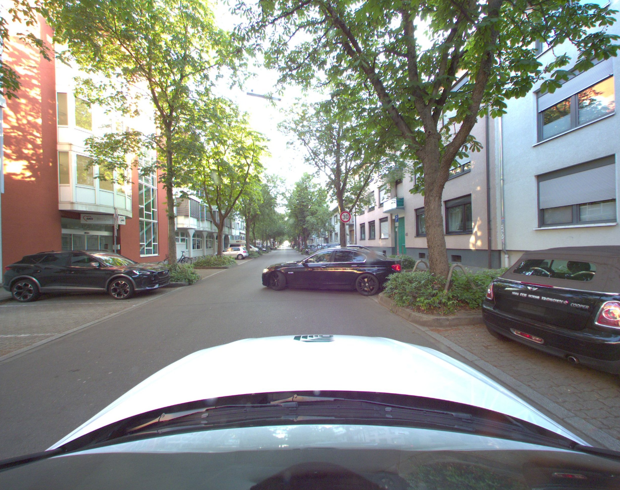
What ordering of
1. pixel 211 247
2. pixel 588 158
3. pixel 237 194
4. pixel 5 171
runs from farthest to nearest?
pixel 211 247, pixel 237 194, pixel 5 171, pixel 588 158

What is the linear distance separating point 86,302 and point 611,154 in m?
15.7

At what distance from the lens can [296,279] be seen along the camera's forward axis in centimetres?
806

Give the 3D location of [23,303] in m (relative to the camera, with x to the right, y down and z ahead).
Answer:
(-8.50, 1.71, 7.23)

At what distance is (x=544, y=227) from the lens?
8.44 metres

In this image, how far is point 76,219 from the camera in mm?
13359

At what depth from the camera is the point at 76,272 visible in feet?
24.7

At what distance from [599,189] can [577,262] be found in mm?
7025

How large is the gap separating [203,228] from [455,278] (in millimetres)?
28338

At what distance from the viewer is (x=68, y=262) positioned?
24.7 ft

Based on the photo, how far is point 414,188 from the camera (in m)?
7.23

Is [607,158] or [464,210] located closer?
[607,158]

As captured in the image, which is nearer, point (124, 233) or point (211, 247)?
point (124, 233)

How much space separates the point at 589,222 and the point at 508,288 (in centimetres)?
710

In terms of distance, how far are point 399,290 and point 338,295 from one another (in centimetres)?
224

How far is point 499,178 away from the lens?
33.5 feet

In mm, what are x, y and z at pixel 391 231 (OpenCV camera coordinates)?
(7061, -1160, 20991)

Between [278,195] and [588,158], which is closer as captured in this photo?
[588,158]

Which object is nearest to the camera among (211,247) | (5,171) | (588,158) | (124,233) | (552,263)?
(552,263)

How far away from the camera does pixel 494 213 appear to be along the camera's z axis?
10.5m

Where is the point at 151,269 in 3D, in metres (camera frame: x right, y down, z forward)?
(-5.29, 0.81, 8.13)

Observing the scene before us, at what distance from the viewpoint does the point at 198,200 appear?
1025 inches

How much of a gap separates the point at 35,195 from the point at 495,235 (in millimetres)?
20218
